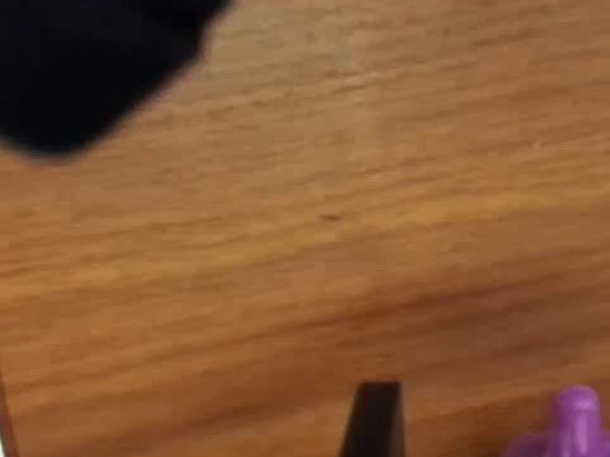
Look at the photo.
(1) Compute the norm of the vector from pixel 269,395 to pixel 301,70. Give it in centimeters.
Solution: 7 centimeters
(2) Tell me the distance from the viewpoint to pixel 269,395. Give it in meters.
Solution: 0.19 meters
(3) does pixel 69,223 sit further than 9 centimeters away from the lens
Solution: yes
